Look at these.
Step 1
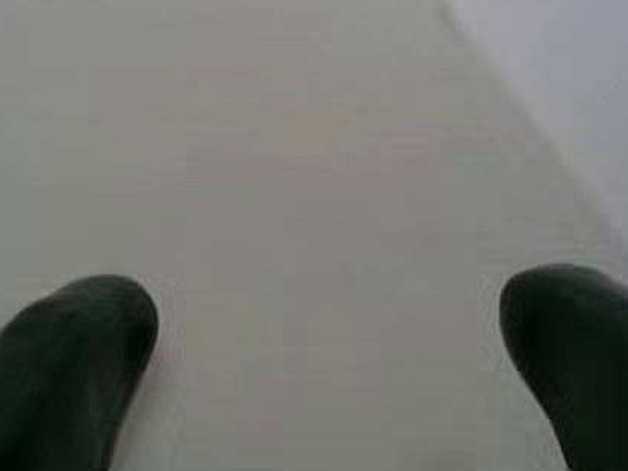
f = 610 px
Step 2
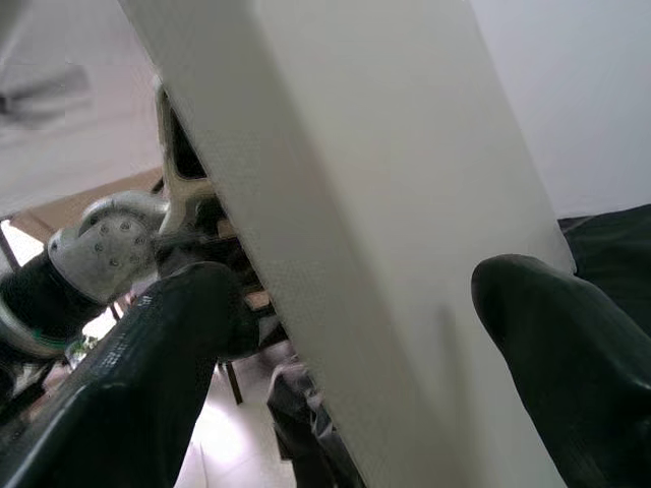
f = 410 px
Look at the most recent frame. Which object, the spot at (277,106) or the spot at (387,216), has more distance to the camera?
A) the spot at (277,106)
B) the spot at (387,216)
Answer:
B
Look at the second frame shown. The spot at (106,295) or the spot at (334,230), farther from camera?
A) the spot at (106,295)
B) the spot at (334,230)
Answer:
A
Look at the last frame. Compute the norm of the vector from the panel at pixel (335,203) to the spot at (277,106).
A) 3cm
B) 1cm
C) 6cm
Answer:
A
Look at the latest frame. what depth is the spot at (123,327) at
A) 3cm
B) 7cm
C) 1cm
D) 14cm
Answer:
B
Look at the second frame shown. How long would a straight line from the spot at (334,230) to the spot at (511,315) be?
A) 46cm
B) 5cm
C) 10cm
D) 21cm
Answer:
B
